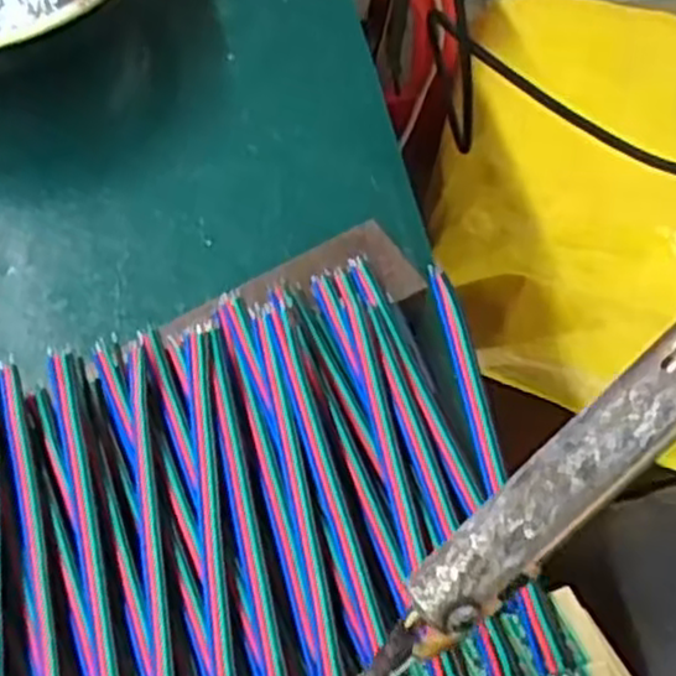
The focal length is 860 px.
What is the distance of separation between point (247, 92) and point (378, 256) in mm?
97

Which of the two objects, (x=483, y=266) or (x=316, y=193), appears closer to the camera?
(x=316, y=193)

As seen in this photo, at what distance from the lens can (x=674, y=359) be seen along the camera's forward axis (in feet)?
0.522

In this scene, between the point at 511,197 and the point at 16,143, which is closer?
the point at 16,143

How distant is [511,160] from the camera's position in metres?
0.995

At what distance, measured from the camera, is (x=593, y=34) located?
3.880 ft

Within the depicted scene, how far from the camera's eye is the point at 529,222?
3.228ft

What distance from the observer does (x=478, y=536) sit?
164 mm

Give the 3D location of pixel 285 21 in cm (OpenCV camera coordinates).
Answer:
(-2.0, -12.2, 32.7)

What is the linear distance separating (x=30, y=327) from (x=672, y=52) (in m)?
1.131

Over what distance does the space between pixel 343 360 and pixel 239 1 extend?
173 mm

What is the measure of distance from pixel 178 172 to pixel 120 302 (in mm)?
54

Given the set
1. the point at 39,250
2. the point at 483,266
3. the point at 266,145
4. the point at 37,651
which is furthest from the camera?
the point at 483,266

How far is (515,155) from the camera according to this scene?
99.1cm

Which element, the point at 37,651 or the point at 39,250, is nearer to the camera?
the point at 37,651

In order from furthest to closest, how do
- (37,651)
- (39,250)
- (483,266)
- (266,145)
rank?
(483,266) → (266,145) → (39,250) → (37,651)

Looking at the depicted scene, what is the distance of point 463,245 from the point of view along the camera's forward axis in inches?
38.06

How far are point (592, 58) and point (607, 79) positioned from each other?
3.6cm

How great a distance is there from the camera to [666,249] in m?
0.950

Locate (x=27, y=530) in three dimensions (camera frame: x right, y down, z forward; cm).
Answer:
(-7.4, 4.6, 20.1)

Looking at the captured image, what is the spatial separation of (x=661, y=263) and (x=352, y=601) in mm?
823

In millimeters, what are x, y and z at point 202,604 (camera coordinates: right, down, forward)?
(-32, 62, 202)

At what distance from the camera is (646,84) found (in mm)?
1201
